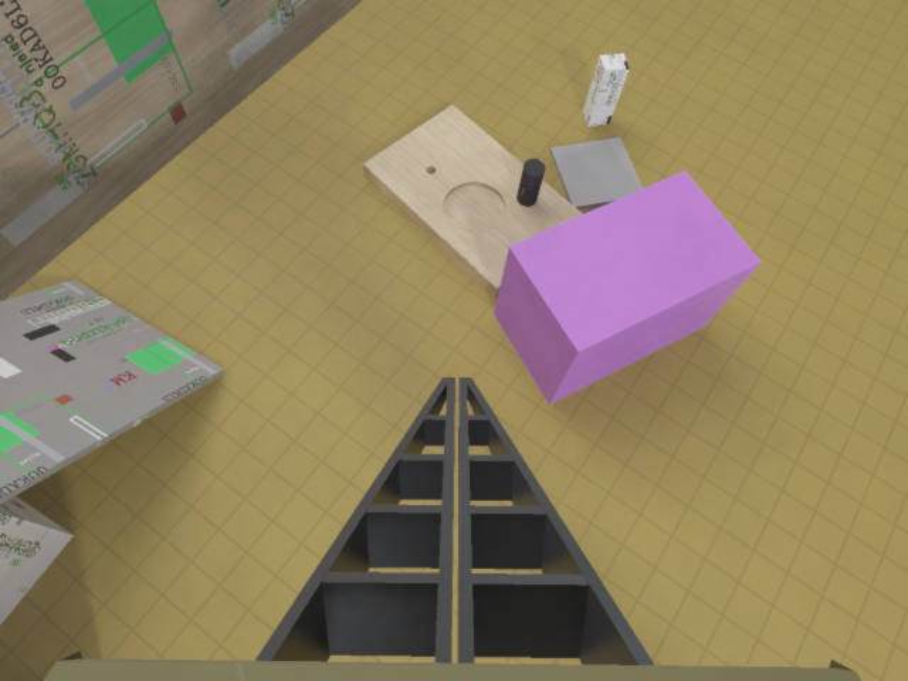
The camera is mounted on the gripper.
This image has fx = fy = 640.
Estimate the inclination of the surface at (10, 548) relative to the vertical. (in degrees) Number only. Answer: 0
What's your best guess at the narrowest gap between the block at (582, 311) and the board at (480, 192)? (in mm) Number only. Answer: 9
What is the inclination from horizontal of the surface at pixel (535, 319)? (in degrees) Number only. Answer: 90
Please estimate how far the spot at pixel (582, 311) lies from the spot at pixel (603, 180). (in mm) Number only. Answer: 175
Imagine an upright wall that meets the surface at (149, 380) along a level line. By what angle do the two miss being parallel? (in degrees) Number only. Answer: 52
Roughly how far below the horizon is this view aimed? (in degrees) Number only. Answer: 65
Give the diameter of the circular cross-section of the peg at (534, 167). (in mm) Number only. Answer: 15
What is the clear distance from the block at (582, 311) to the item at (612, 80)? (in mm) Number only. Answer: 113
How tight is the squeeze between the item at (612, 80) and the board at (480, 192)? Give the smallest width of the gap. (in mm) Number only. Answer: 74
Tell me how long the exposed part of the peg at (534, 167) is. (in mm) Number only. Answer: 33
